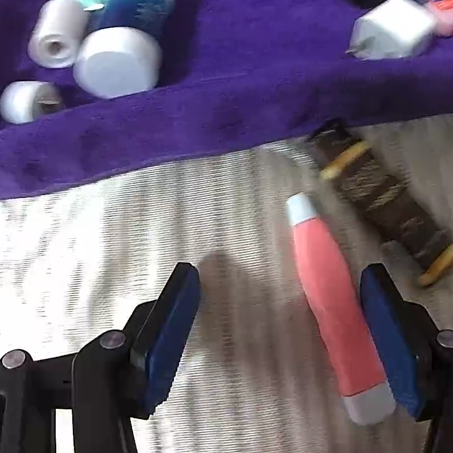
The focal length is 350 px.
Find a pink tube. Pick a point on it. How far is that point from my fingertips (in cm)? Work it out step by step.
Where the fingertips would meet: pixel (278, 272), depth ≈ 13.1 cm
Pink tube: pixel (333, 305), depth ≈ 11.2 cm
Ahead = object depth − fingertip depth = 11.2 − 13.1 = -1.9 cm
Right of the fingertips ≈ 1.9 cm
Down from the fingertips ≈ 0.7 cm
Total distance = √(ahead² + right² + down²) = √((-1.9)² + 1.9² + 0.7²) = 2.8 cm
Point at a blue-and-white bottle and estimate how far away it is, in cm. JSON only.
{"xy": [129, 30], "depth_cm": 13.0}
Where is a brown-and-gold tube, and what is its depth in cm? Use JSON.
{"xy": [384, 205], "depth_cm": 12.9}
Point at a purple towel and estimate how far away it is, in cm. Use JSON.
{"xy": [227, 81], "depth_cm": 11.7}
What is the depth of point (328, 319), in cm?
11.1
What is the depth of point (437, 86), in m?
0.130
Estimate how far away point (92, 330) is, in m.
0.117
